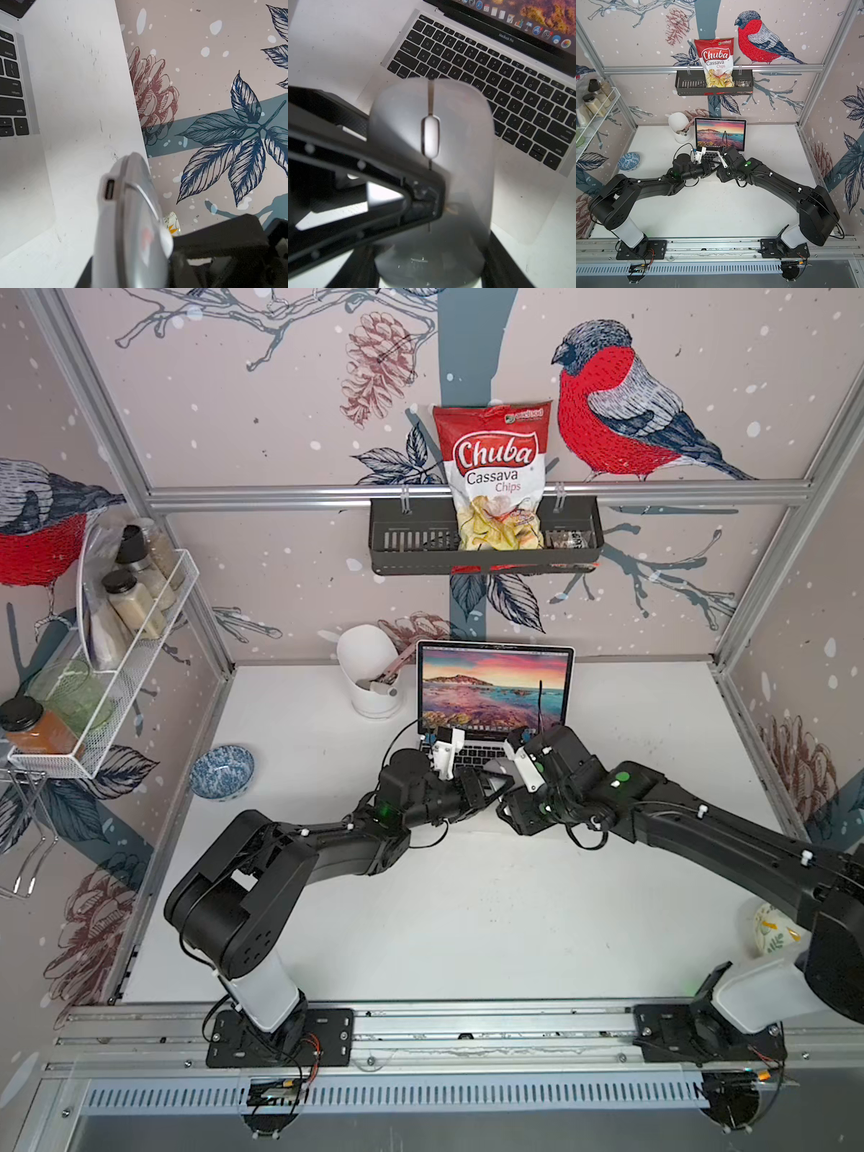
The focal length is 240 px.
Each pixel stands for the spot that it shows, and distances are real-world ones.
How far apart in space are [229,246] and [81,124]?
10.86 inches

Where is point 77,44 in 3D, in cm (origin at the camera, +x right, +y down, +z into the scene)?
(-11.0, -15.2, 37.6)

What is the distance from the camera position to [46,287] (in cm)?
24.4

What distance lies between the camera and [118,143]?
469mm

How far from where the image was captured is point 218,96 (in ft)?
2.08

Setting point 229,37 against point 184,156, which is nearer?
point 229,37

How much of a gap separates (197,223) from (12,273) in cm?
57.8

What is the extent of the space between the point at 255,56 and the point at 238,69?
1.87 inches

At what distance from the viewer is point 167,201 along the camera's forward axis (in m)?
0.72

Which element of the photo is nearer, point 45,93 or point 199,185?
point 45,93

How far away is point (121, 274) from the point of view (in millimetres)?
62

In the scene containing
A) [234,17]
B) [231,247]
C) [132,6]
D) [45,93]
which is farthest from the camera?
[132,6]

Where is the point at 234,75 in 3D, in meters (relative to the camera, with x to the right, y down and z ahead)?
(0.235, -0.169, 0.613)

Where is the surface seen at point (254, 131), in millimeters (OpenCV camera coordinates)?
(287, -32, 622)

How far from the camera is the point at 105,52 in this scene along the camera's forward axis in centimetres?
47.8

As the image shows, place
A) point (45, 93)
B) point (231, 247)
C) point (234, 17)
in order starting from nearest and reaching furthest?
point (231, 247), point (45, 93), point (234, 17)

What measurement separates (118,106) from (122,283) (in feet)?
1.49

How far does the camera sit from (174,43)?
0.64 m

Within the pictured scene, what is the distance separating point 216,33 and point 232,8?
65 millimetres

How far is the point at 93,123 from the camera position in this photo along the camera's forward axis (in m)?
0.39

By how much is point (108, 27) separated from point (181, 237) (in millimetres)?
492

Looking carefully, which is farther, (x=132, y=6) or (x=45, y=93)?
(x=132, y=6)

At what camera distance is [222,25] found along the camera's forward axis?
1.971 feet
